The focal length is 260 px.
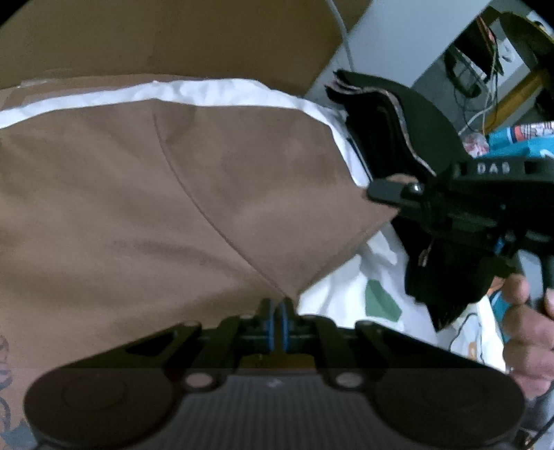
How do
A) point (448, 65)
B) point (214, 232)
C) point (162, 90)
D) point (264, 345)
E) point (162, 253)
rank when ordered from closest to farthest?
point (264, 345) → point (162, 253) → point (214, 232) → point (162, 90) → point (448, 65)

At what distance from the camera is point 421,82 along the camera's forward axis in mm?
514

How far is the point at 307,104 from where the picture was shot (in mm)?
300

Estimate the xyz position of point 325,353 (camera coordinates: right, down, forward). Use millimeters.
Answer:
(15, 34, 70)

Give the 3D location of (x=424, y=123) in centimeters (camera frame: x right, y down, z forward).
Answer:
(15.4, -12.2, 21.3)

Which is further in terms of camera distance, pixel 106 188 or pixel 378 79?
pixel 378 79

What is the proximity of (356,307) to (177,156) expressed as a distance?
0.182 meters

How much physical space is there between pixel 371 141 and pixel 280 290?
0.634 ft

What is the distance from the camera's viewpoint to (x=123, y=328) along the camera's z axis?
114 mm

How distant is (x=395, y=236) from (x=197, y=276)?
19.7cm

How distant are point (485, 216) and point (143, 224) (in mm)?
208

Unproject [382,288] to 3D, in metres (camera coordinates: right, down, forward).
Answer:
(0.093, 0.042, 0.208)

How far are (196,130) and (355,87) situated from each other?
0.594 ft

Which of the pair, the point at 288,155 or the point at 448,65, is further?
the point at 448,65

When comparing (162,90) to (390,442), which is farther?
(162,90)

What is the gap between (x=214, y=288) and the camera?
147 mm

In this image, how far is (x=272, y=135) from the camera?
231 millimetres

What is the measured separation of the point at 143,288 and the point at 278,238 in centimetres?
9.8

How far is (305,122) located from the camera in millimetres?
258

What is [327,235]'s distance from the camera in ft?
0.658

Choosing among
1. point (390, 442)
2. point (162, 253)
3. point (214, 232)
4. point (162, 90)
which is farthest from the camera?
point (162, 90)

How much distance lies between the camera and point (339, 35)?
252 mm

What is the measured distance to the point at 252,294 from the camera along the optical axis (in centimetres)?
15.5
